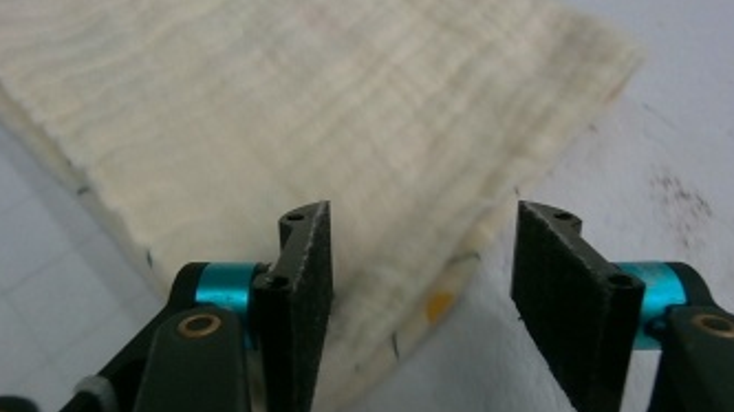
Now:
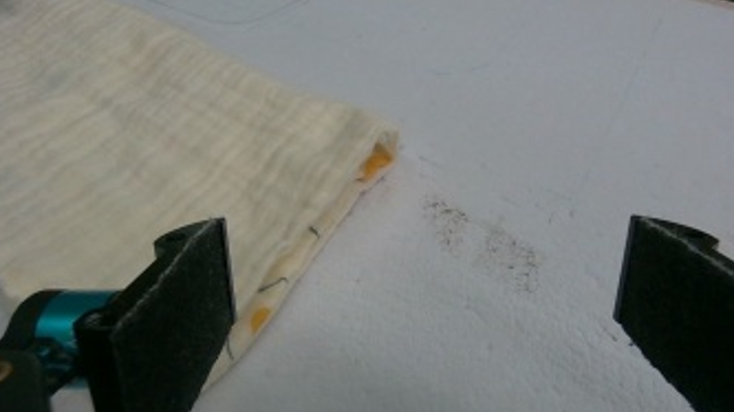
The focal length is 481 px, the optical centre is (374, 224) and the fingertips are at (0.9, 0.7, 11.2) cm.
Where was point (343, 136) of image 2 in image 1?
[567, 55]
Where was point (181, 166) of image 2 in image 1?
[333, 54]
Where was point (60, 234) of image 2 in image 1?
[172, 128]
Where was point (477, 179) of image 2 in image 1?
[724, 154]
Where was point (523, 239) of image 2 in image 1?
out of view
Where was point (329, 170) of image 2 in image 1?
[555, 106]
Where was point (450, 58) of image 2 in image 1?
out of view
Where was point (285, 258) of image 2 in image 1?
[482, 225]
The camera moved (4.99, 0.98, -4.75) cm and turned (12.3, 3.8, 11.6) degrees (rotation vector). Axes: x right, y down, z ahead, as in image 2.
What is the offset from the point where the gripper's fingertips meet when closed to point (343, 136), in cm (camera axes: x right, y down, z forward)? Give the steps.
Match in image 1: (567, 55)
Lens distortion: small
Corrected for the turn = (567, 55) rotated by (-12.3, -3.8, -11.6) degrees = (497, 137)
Shift in x = 497 - 343 = 154 px
Pixels from centre = 497 - 374 = 123 px
Depth = (focal length * move right - pixels from centre * move ahead) / shift = (481 * 4.99 - 123 * (-4.75)) / 154 = (2400.19 - (-584.25)) / 154 = 2984.44 / 154 = 19.4 cm
Right of the camera = (x - centre x) * depth / focal length = (343 - 374) * 19.4 / 481 = -1.3 cm
Down from the camera = (y - centre y) * depth / focal length = (136 - 224) * 19.4 / 481 = -3.5 cm
From the fingertips = (right, down, depth) - fingertips = (-1.3, -3.5, 19.4) - (0.9, 0.7, 11.2) = (-2.2, -4.2, 8.2) cm
Between the fingers? no
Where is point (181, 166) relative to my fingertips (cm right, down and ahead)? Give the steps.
Match in image 1: (333, 54)
Lens distortion: small
Corrected for the turn = (333, 54) rotated by (-12.3, -3.8, -11.6) degrees = (281, 176)
Shift in x = 281 - 181 = 100 px
Pixels from centre = 281 - 374 = -93 px
Depth = (focal length * move right - pixels from centre * move ahead) / shift = (481 * 4.99 - (-93) * (-4.75)) / 100 = (2400.19 - 441.75) / 100 = 1958.44 / 100 = 19.6 cm
Right of the camera = (x - centre x) * depth / focal length = (181 - 374) * 19.6 / 481 = -7.9 cm
Down from the camera = (y - centre y) * depth / focal length = (166 - 224) * 19.6 / 481 = -2.4 cm
From the fingertips = (right, down, depth) - fingertips = (-7.9, -2.4, 19.6) - (0.9, 0.7, 11.2) = (-8.8, -3.1, 8.4) cm
Between the fingers? no
